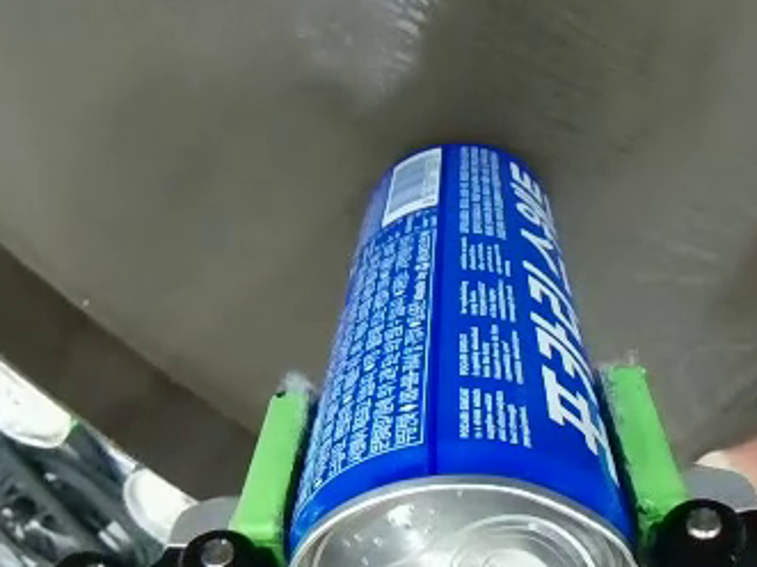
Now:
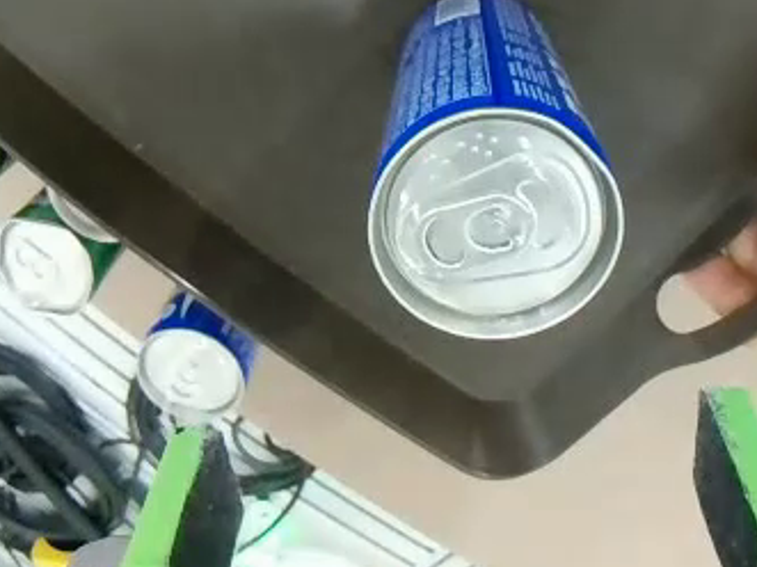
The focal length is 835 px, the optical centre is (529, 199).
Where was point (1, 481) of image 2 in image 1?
[34, 523]
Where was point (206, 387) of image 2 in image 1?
hidden
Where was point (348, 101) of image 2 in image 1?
[316, 257]
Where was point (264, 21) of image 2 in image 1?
[209, 166]
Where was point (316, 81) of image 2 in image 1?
[277, 233]
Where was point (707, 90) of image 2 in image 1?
[756, 243]
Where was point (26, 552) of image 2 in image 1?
out of view
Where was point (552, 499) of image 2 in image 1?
out of view
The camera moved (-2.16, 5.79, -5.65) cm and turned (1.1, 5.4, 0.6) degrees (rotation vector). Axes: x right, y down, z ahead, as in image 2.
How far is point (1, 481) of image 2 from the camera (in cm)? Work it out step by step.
In image 1: (34, 523)
Lens distortion: too large to triangulate
Depth by eye ≈ 69.0 cm
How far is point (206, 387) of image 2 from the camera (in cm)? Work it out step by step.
In image 1: hidden, so can't triangulate
Depth by eye ≈ 35.2 cm
